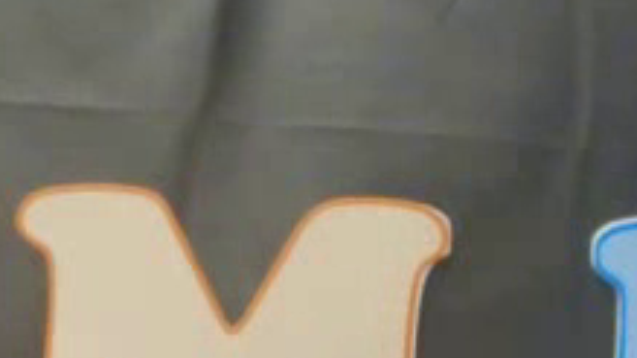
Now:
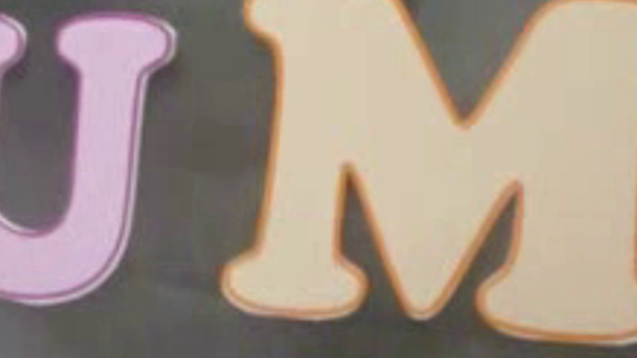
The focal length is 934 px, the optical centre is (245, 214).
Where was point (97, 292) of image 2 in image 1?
out of view
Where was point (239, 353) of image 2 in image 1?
out of view
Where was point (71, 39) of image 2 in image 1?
out of view
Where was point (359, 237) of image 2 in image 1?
out of view
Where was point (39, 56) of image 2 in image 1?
out of view
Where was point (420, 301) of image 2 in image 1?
out of view
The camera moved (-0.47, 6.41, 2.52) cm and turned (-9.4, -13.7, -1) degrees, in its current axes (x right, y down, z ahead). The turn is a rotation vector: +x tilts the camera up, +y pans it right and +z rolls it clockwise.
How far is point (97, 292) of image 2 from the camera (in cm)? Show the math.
In image 1: out of view, so can't triangulate
Depth by eye ~ 85.9 cm
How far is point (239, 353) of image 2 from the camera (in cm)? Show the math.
In image 1: out of view, so can't triangulate
Depth by eye ~ 81.5 cm
